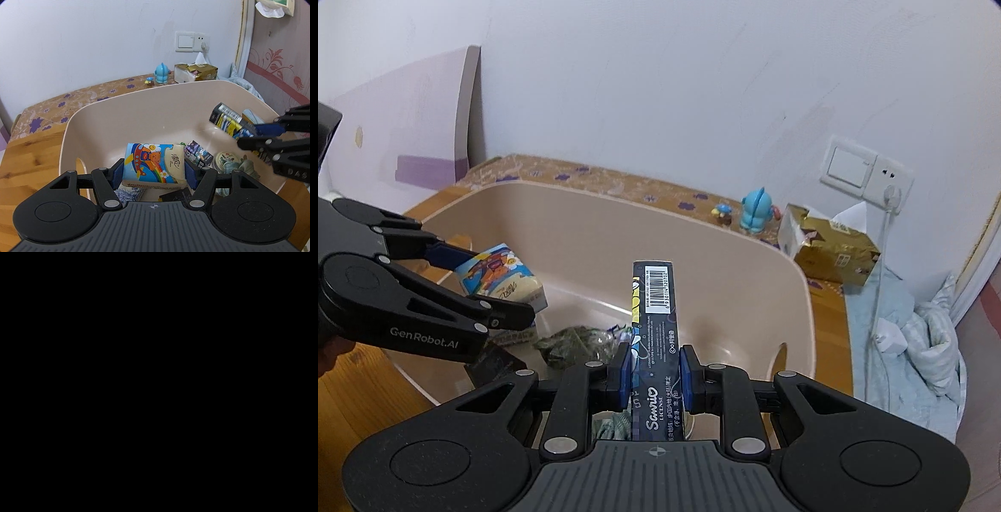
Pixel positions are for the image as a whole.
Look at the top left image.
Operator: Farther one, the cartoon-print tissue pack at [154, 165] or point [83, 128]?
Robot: Point [83, 128] is further.
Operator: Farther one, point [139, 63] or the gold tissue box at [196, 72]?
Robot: Point [139, 63] is further.
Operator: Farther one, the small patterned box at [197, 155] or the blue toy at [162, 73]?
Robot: The blue toy is further.
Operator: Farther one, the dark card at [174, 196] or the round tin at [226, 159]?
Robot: The round tin is further.
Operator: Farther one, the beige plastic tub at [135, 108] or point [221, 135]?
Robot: Point [221, 135] is further.
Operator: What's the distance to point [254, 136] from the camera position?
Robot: Estimated at 14.5 centimetres.
